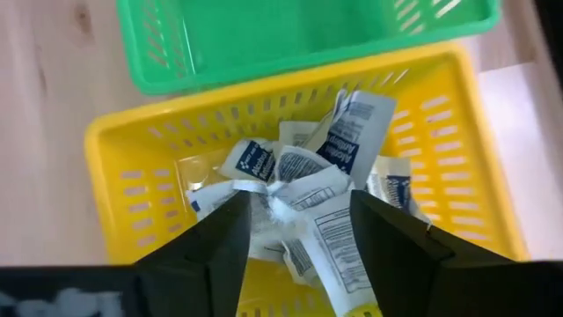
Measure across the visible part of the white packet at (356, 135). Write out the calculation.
Physical span ≈ 2.4 cm
Edge pixels: (332, 125), (381, 146)
Apparent span = √((381 − 332)² + (146 − 125)²) = 53 px
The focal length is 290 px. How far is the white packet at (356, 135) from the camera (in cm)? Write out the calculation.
Distance from the camera = focal length × physical span / apparent span = 290 × 2.4 / 53 = 13.1 cm
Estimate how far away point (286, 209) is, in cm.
12.3
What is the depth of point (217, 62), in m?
0.17
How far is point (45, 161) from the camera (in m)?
0.16
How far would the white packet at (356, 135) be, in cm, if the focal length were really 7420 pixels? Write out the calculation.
Distance from the camera = focal length × physical span / apparent span = 7420 × 2.4 / 53 = 336.0 cm
